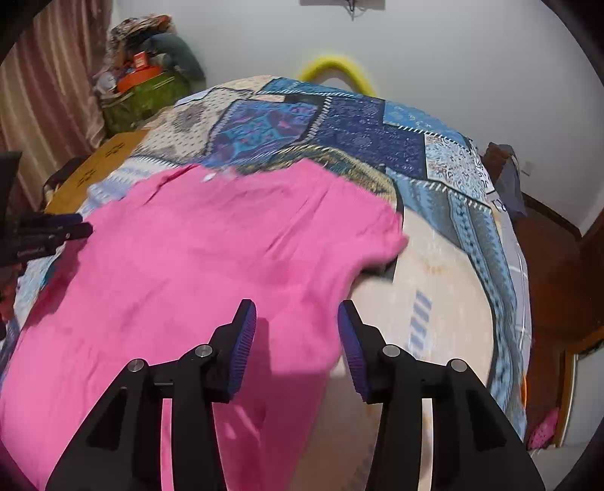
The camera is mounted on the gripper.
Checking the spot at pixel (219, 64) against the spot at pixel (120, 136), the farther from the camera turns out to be the spot at pixel (219, 64).
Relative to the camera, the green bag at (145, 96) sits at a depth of 942 millimetres.
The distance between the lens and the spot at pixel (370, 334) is 86 millimetres.
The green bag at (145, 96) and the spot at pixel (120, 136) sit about 610 millimetres from each other.
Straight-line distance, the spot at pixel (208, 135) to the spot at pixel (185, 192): 270 millimetres.
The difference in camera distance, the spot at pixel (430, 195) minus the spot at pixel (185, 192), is 47 millimetres.
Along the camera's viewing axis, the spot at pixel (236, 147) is 370 millimetres out.
